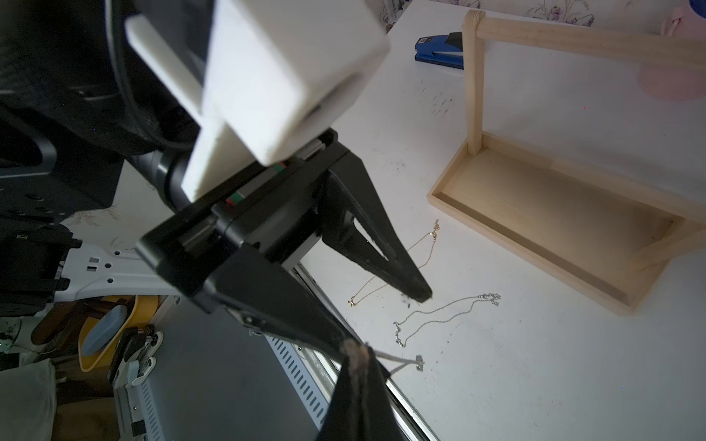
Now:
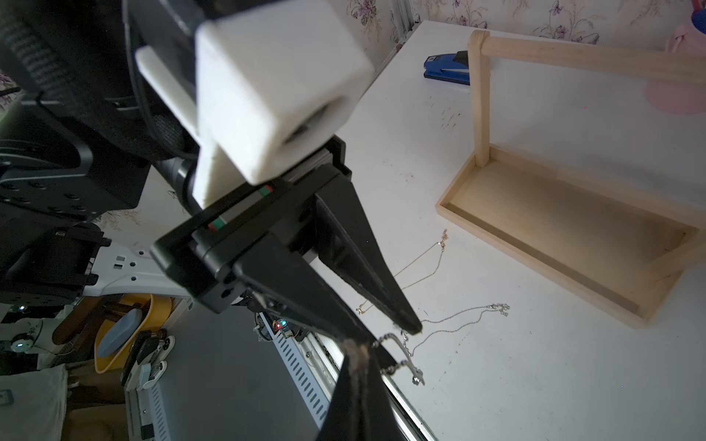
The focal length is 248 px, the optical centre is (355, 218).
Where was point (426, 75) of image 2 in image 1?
[417, 58]
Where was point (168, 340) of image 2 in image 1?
[156, 336]
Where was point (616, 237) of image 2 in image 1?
[606, 226]
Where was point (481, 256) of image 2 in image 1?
[472, 246]
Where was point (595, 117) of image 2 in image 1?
[588, 104]
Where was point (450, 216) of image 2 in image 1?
[442, 206]
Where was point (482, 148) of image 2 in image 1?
[474, 136]
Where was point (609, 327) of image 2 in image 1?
[596, 315]
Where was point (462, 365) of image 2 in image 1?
[453, 355]
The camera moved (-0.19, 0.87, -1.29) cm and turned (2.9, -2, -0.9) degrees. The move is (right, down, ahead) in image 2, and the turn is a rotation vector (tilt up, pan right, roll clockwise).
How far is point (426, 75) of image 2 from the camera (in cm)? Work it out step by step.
Same point in image 1: (417, 58)
Lens distortion: small, but non-square pixels can throw off triangulation
Depth by eye ≈ 63.3 cm
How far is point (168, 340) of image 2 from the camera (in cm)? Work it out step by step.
Same point in image 1: (156, 336)
Lens distortion: small, but non-square pixels can throw off triangulation
Depth by eye ≈ 67.0 cm
